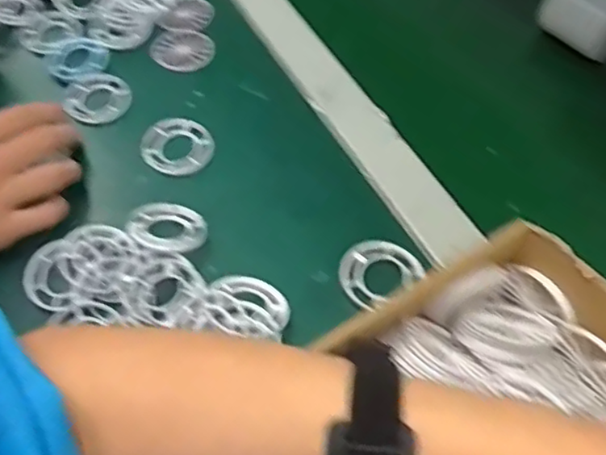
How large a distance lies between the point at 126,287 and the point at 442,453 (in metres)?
0.228

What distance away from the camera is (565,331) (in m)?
0.383

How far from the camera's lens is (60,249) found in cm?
42.7

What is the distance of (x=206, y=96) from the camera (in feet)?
1.769

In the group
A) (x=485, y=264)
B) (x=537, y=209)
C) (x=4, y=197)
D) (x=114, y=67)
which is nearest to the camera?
(x=485, y=264)

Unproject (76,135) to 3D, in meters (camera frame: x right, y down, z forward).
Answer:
(-0.177, -0.072, 0.482)

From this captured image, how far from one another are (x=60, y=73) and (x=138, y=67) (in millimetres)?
69

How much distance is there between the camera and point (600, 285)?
35.6 cm

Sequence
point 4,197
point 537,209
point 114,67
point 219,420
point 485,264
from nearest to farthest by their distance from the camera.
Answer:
point 219,420
point 485,264
point 4,197
point 114,67
point 537,209

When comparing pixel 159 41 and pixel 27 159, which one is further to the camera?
pixel 159 41

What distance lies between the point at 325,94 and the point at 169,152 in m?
0.148

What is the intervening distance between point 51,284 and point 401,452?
0.876ft

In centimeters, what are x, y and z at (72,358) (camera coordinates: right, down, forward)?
(-10.2, 5.8, 27.6)

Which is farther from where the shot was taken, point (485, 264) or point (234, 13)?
point (234, 13)

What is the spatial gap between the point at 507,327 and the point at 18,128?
34.2 cm

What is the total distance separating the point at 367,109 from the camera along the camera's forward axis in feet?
1.940

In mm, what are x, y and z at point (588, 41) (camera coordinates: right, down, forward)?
(229, -151, 540)

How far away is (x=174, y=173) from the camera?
484mm

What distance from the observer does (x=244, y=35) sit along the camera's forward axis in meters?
0.572

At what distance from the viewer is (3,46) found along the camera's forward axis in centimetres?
56.1

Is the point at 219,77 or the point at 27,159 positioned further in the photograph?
the point at 219,77

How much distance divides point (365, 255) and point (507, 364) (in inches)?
4.52

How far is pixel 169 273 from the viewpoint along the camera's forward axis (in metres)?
0.417
